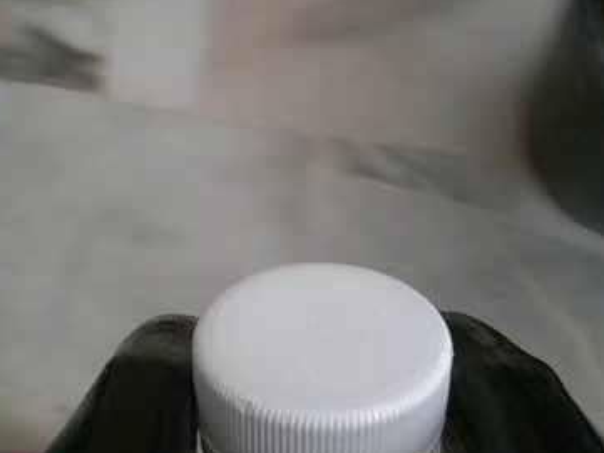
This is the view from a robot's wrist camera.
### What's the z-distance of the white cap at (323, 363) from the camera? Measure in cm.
approx. 6.9 centimetres

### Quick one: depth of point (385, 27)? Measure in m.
approx. 0.800 metres

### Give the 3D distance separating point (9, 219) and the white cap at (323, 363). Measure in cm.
approx. 78.8 centimetres

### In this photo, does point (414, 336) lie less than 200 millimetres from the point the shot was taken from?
yes

